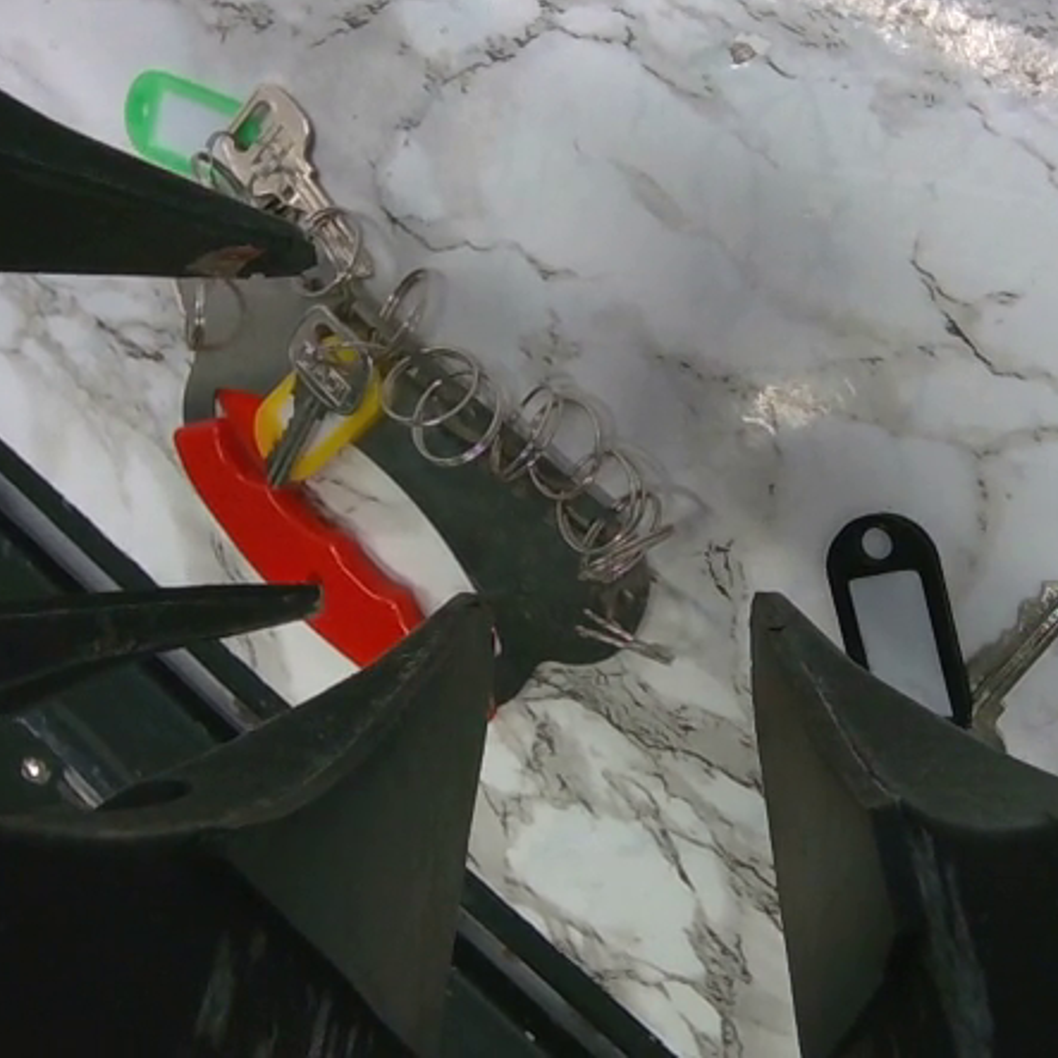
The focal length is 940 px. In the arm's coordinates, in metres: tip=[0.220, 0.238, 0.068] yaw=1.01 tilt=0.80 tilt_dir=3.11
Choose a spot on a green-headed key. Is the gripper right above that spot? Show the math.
Green-headed key: pixel (182, 103)
Where the gripper would land: (747, 535)
Error right in the picture ≈ -0.155 m
Error up in the picture ≈ 0.101 m
Picture right, in the arm's axes = (cos(yaw), sin(yaw)) = (cos(1.01), sin(1.01)) = (0.532, 0.847)
Picture up, in the arm's axes = (-sin(yaw), cos(yaw)) = (-0.847, 0.532)
Move = error right · picture right + error up · picture up = -0.155 · (0.532, 0.847) + 0.101 · (-0.847, 0.532) = (-0.168, -0.078) m
Goal = tip + move = (0.220, 0.238) + (-0.168, -0.078) = (0.052, 0.160) m
Distance to move = √((-0.168)² + (-0.078)²) = 0.185 m
Lined up (within 0.02 m)? 0.185 ≥ 0.02, so no
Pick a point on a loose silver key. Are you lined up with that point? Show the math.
Loose silver key: pixel (1028, 629)
Where the gripper would land: (747, 535)
Error right in the picture ≈ 0.056 m
Error up in the picture ≈ -0.012 m
Picture right, in the arm's axes = (cos(yaw), sin(yaw)) = (cos(1.01), sin(1.01)) = (0.532, 0.847)
Picture up, in the arm's axes = (-sin(yaw), cos(yaw)) = (-0.847, 0.532)
Move = error right · picture right + error up · picture up = 0.056 · (0.532, 0.847) + (-0.012) · (-0.847, 0.532) = (0.040, 0.041) m
Goal = tip + move = (0.220, 0.238) + (0.040, 0.041) = (0.260, 0.279) m
Distance to move = √(0.040² + 0.041²) = 0.057 m
Lined up (within 0.02 m)? 0.057 ≥ 0.02, so no
